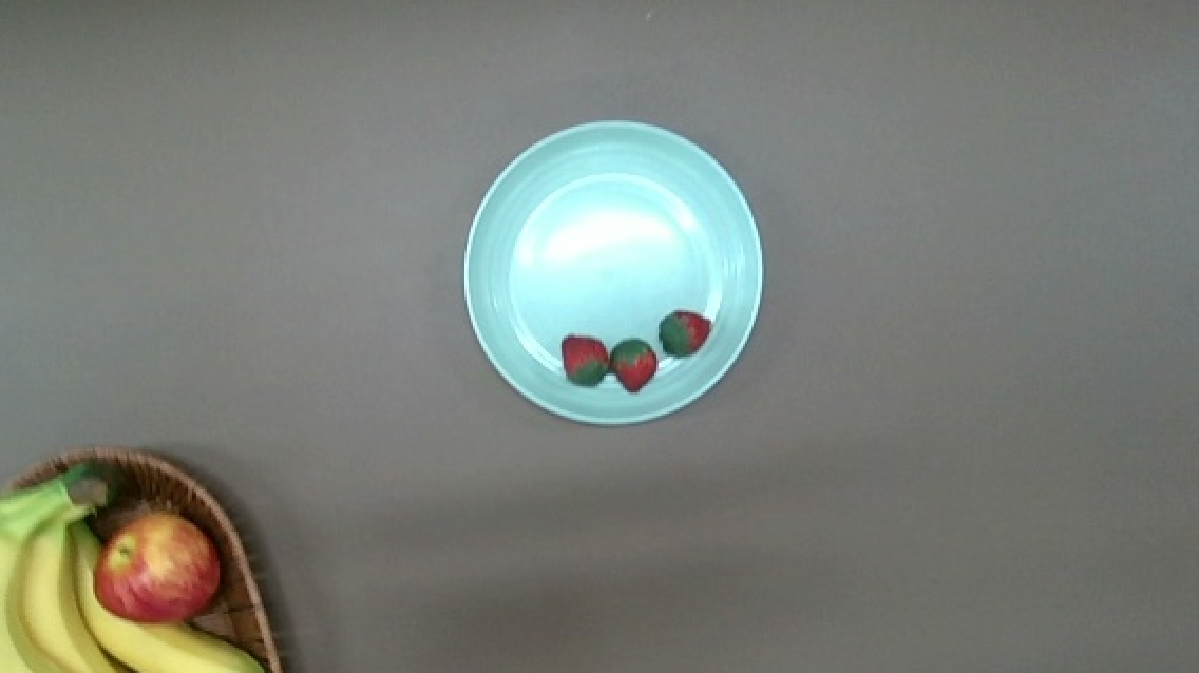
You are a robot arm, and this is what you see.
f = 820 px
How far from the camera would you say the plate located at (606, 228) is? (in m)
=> That's 0.557 m.
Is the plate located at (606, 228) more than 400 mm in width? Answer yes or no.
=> No
